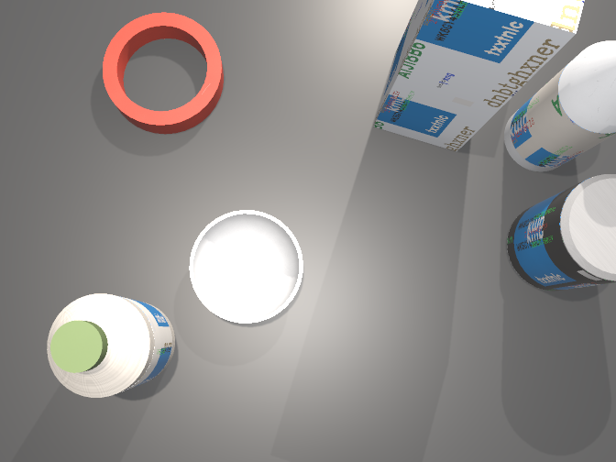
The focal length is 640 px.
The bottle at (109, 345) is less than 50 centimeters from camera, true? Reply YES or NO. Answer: YES
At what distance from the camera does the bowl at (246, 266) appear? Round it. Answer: 53 centimeters
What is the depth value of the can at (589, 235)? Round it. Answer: 44 centimeters
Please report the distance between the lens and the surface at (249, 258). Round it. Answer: 53 centimeters
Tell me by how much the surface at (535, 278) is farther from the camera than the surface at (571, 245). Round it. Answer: 8 centimeters
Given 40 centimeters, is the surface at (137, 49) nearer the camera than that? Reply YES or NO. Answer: NO
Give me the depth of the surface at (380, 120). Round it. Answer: 54 centimeters
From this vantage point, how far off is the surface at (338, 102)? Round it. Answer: 56 centimeters
